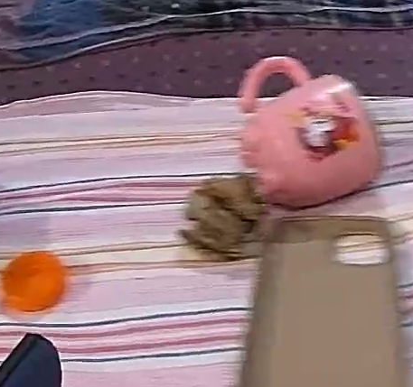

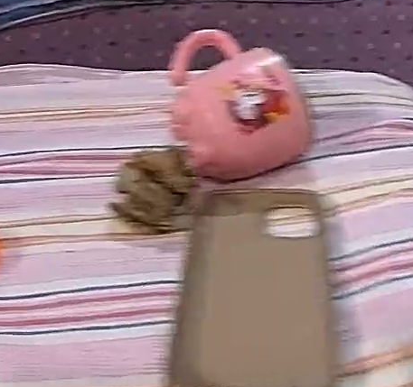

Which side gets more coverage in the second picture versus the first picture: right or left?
right
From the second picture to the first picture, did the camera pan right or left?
left
